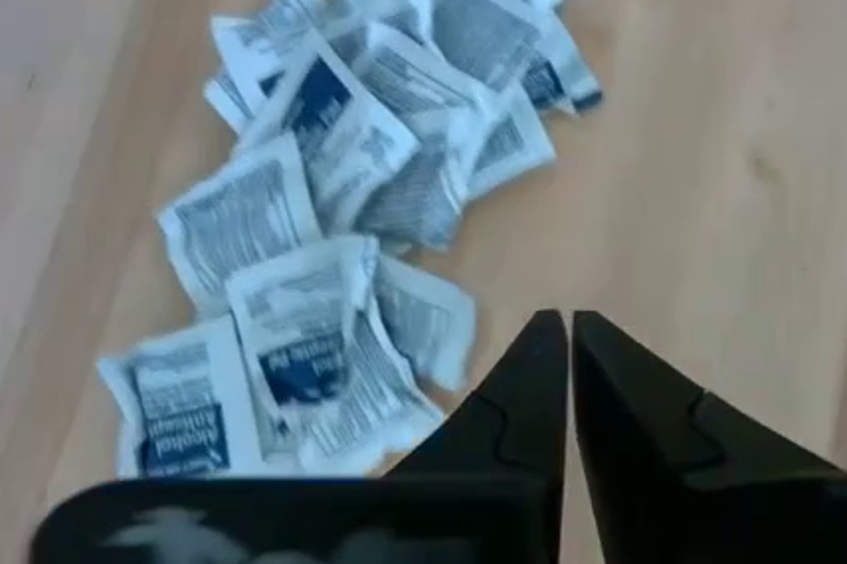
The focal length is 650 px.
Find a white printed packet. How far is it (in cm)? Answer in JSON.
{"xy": [177, 384], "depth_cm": 18.2}
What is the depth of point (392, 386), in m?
0.18
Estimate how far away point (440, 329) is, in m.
0.18
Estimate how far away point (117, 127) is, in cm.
21.0
